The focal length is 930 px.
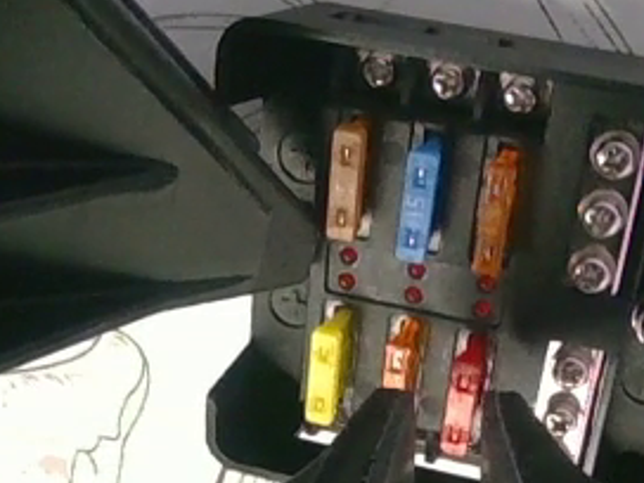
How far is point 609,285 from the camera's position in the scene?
0.15 meters

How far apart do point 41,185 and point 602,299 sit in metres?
0.09

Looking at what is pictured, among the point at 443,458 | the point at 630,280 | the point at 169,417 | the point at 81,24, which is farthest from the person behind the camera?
the point at 169,417

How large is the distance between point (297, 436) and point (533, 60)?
0.08 metres

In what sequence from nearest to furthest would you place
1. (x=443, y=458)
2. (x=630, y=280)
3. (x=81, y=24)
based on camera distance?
(x=81, y=24), (x=630, y=280), (x=443, y=458)

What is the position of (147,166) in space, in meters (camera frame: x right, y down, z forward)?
(-0.024, -0.010, 0.135)

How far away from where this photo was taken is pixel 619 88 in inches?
5.48

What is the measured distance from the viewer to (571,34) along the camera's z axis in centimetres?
16.6

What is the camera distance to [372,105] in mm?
156

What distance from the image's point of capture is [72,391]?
9.12 inches

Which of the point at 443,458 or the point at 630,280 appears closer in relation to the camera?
the point at 630,280

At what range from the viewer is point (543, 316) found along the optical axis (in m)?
0.15

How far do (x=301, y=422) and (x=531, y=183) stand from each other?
0.216 feet

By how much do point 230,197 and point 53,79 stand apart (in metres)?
0.03

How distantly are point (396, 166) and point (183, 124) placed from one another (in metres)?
0.04

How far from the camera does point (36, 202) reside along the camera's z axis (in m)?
0.13

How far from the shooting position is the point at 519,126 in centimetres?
14.9

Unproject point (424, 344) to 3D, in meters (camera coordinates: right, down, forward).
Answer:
(0.018, 0.018, 0.164)

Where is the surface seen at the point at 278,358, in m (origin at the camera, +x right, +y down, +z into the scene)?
(-0.008, 0.022, 0.179)

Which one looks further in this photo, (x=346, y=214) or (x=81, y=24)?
(x=346, y=214)

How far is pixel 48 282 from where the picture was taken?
13.9 centimetres

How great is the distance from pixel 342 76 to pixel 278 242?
0.03 m

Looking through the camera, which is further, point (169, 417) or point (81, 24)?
point (169, 417)
